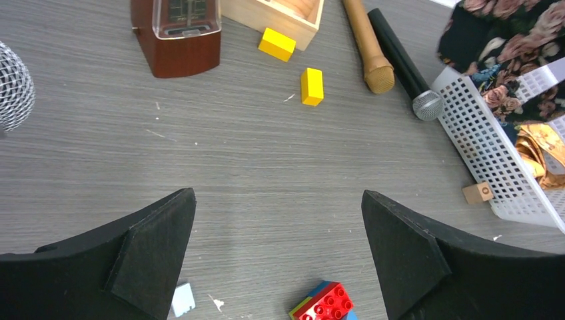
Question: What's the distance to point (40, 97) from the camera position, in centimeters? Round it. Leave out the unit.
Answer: 31

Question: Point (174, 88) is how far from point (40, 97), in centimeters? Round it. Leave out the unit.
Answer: 14

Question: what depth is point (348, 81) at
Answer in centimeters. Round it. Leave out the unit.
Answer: 50

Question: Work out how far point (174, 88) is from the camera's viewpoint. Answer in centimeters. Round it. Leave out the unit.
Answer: 38

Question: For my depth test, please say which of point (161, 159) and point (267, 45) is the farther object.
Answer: point (267, 45)

